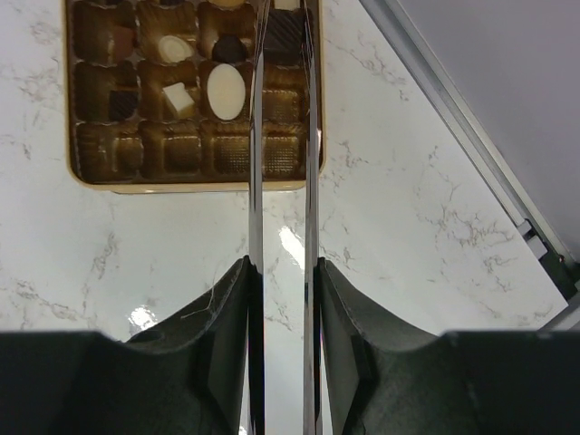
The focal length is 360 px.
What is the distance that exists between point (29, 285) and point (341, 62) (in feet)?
1.075

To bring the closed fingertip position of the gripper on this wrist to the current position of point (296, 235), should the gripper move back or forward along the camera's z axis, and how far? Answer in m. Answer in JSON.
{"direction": "forward", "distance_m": 0.163}

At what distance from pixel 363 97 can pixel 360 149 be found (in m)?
0.048

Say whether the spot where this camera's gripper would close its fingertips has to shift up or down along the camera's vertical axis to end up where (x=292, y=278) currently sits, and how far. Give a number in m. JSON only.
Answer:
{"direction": "down", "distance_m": 0.032}

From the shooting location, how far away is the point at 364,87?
1.041ft

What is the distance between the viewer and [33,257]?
0.291 metres

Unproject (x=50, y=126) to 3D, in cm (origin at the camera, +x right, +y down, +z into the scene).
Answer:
(-19.9, -7.7, 29.2)

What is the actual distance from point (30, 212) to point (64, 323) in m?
0.096

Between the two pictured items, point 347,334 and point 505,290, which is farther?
point 505,290

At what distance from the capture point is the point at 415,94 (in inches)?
12.71

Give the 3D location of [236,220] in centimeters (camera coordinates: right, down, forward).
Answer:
(-4.5, 0.2, 30.7)

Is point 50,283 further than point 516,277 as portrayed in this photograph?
No

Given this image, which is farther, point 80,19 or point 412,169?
point 412,169

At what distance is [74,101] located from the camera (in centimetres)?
24.3

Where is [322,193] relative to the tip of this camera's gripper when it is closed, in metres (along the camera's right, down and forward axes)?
(0.032, -0.043, 0.165)

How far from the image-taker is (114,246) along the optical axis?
0.297 metres

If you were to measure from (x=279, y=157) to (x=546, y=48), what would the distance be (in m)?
0.215

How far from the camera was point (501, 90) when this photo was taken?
316mm

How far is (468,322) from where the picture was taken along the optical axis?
12.92 inches

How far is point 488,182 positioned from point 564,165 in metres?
0.061

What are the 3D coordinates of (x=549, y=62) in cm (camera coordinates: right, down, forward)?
(19.5, -11.7, 26.2)

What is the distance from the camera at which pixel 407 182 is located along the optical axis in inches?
12.66

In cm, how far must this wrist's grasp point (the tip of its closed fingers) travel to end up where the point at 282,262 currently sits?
16.3

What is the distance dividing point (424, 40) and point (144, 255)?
33.1 cm

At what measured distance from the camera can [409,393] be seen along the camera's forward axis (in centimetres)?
4.8

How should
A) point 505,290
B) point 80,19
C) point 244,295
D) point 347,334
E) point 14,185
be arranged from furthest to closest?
point 505,290 > point 14,185 > point 80,19 > point 244,295 > point 347,334

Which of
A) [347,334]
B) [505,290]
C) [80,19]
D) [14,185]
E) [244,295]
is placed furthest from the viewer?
[505,290]
